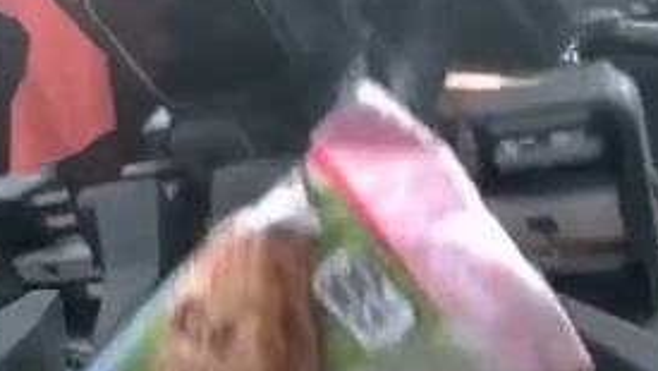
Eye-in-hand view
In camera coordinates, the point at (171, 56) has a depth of 19.8 cm.
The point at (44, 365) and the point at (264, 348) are 2.8 cm apart.
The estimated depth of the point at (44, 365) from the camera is 9.0 cm.
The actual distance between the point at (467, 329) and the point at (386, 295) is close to 1.0 cm.
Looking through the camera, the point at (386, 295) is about 9.3 cm away.
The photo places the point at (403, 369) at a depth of 9.4 cm.
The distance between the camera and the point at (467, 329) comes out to 9.1 cm.
